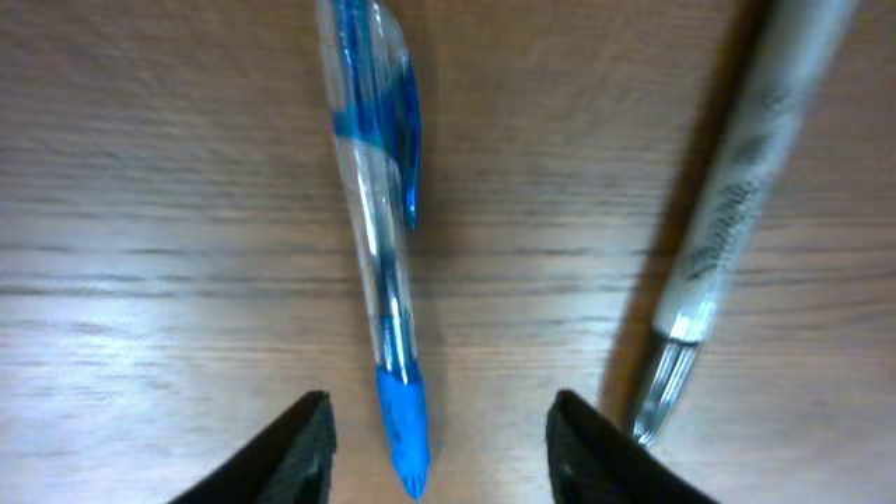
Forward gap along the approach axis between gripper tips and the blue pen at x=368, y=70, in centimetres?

1.4 centimetres

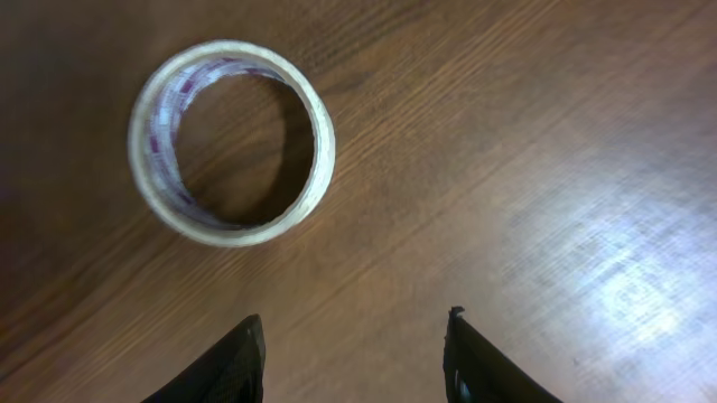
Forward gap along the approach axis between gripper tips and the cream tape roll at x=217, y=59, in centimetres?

10.1 centimetres

